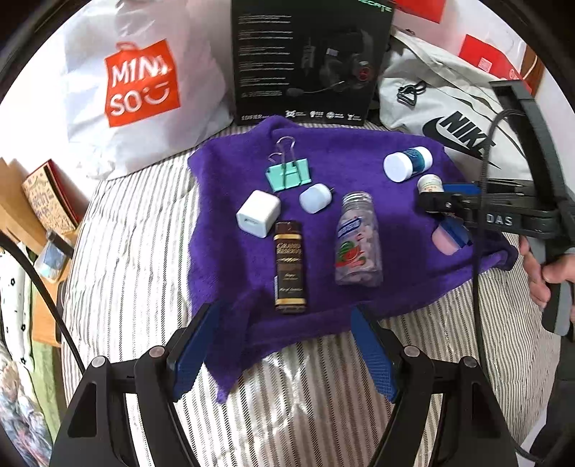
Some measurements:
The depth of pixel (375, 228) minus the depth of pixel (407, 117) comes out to -3.9 inches.
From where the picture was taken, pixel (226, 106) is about 10.0 inches away.
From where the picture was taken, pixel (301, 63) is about 8.3 inches away.
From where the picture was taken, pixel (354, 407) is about 5.2 inches away.
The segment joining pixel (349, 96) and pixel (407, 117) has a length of 3.9 inches.
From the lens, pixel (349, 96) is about 10.3 inches away.
